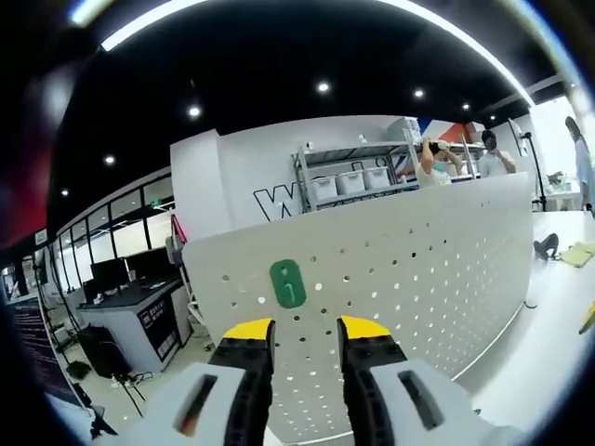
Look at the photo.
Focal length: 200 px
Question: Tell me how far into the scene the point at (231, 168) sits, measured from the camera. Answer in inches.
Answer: 99

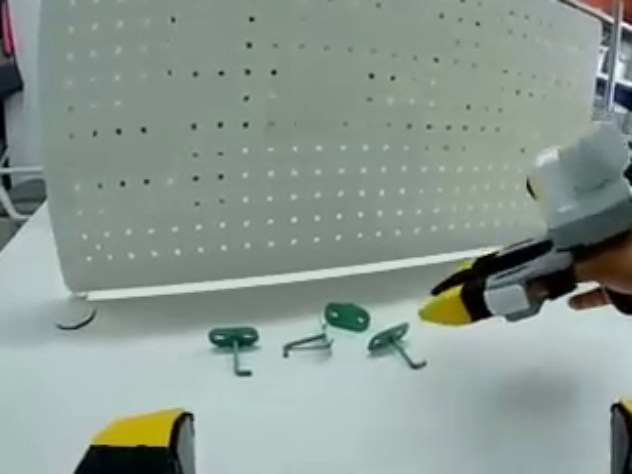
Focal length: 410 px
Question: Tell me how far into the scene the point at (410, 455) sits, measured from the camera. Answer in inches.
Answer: 10

